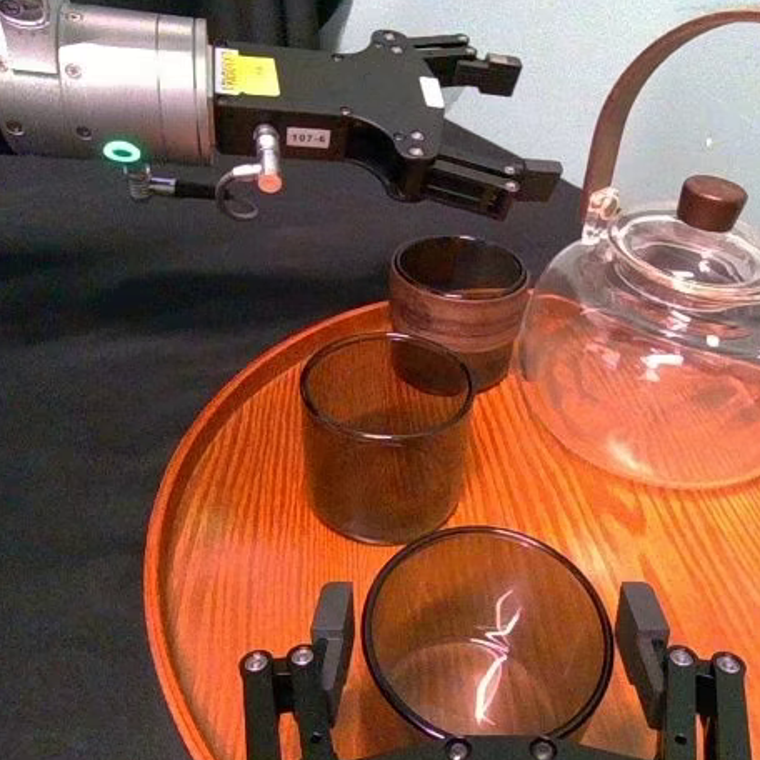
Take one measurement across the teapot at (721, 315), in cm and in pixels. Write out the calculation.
True size ≈ 19.0 cm
Edges: (667, 34), (753, 477)
Apparent size = sqrt((753 - 667)^2 + (477 - 34)^2) = 451 px
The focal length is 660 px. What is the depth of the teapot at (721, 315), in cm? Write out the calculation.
Distance from the camera = focal length * true size / apparent size = 660 * 19.0 / 451 = 27.8 cm
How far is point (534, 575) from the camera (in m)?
0.191
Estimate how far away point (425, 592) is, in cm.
19.3
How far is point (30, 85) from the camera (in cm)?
25.1
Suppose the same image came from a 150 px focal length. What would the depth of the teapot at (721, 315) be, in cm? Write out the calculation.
Distance from the camera = focal length * true size / apparent size = 150 * 19.0 / 451 = 6.3 cm
